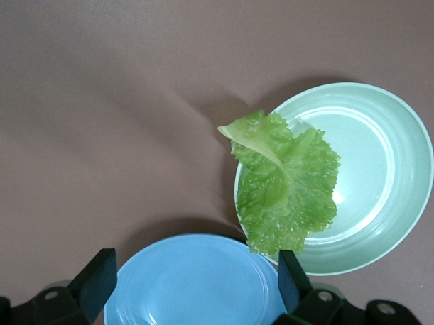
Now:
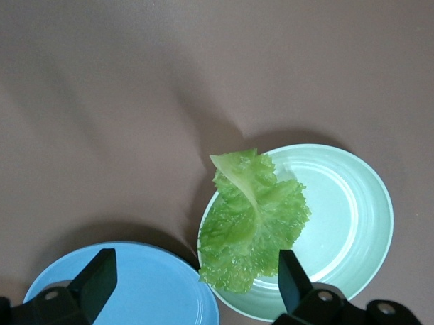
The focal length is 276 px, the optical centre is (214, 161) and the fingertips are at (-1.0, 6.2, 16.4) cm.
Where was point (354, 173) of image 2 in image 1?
[371, 103]
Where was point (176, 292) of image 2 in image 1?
[235, 271]
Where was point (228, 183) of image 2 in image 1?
[246, 151]
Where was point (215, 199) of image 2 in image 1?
[240, 171]
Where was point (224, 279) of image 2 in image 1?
[274, 245]
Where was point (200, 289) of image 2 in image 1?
[257, 262]
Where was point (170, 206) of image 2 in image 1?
[203, 193]
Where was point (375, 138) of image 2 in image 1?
[381, 60]
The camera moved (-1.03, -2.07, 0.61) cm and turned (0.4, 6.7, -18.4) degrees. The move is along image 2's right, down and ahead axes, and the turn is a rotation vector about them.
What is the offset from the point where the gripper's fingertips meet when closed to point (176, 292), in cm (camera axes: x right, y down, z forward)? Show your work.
In image 1: (235, 271)
Lens distortion: small
With the camera's turn undone = (235, 271) rotated by (-0.4, -6.7, 18.4) degrees = (167, 270)
Parallax in y = 270 - 292 = -22 px
Pixels from centre = 270 - 161 = 109 px
Depth = (focal length × move down - pixels from centre × move ahead) / parallax = (276 × (-2.07) - 109 × 0.61) / (-22) = (-571.32 - 66.49) / (-22) = -637.81 / (-22) = 29.0 cm
Right of the camera = (x - centre x) × depth / focal length = (176 - 214) × 29.0 / 276 = -4.0 cm
Down from the camera = (y - centre y) × depth / focal length = (292 - 161) × 29.0 / 276 = 13.8 cm
From the fingertips = (right, down, depth) - fingertips = (-4.0, 13.8, 29.0) - (-1.0, 6.2, 16.4) = (-3.0, 7.6, 12.6) cm
Would closing now pinch that exact spot? no
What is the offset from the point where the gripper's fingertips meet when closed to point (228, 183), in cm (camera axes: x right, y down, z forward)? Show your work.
In image 1: (246, 151)
Lens distortion: small
With the camera's turn undone = (246, 151) rotated by (-0.4, -6.7, 18.4) degrees = (215, 158)
Parallax in y = 158 - 183 = -25 px
Pixels from centre = 158 - 161 = -3 px
Depth = (focal length × move down - pixels from centre × move ahead) / parallax = (276 × (-2.07) - (-3) × 0.61) / (-25) = (-571.32 - (-1.83)) / (-25) = -569.49 / (-25) = 22.8 cm
Right of the camera = (x - centre x) × depth / focal length = (228 - 214) × 22.8 / 276 = 1.2 cm
Down from the camera = (y - centre y) × depth / focal length = (183 - 161) × 22.8 / 276 = 1.8 cm
From the fingertips = (right, down, depth) - fingertips = (1.2, 1.8, 22.8) - (-1.0, 6.2, 16.4) = (2.2, -4.4, 6.4) cm
Would closing now pinch that exact spot? no
